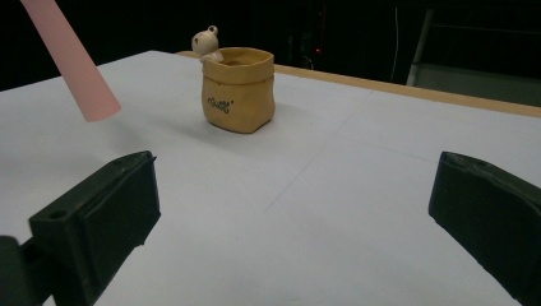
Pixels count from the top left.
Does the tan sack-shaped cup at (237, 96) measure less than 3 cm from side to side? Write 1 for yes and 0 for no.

0

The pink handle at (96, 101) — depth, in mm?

roughly 235 mm

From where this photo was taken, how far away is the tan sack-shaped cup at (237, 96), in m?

roughly 0.285 m

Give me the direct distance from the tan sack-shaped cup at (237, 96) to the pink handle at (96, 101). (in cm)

roughly 12.6 cm

